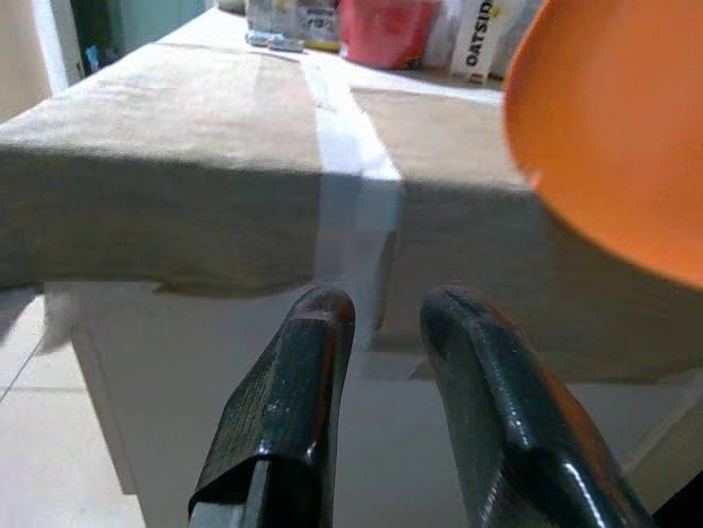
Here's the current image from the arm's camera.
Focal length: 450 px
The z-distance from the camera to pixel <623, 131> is 10.4 inches.
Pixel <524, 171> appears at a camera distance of 11.2 inches.
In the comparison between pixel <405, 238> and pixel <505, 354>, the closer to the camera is pixel <505, 354>.
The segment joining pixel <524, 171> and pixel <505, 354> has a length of 9.6 inches.
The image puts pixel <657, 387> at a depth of 16.9 inches.
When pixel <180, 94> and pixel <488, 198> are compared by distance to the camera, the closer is pixel <488, 198>.
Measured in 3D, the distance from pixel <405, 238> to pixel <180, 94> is 8.2 inches.
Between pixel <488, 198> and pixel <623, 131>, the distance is 3.4 inches.
